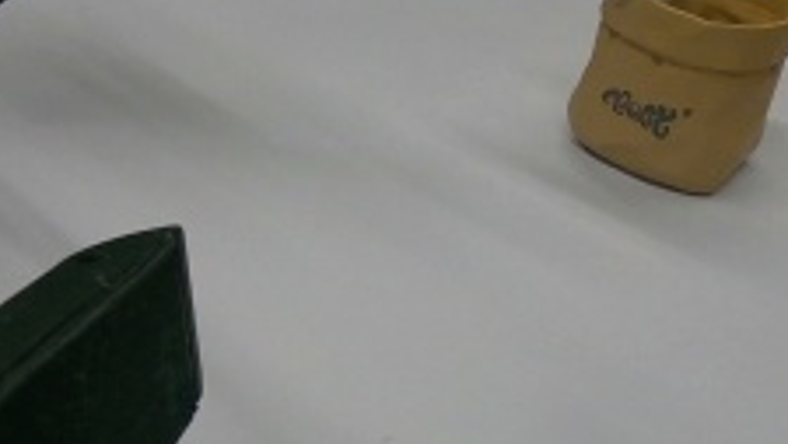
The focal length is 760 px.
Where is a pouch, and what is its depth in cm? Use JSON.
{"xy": [684, 82], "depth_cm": 29.2}
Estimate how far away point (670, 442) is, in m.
0.22
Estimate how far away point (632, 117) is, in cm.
31.1
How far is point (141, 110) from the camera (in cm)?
34.2
